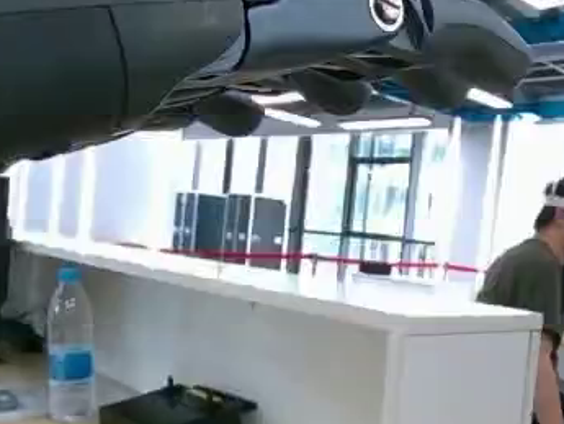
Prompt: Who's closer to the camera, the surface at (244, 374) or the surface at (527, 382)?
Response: surface at (527, 382)

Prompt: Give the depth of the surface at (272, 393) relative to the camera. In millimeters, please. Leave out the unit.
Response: 939

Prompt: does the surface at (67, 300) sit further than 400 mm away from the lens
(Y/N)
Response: Y

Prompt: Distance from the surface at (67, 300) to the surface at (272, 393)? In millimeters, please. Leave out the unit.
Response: 332

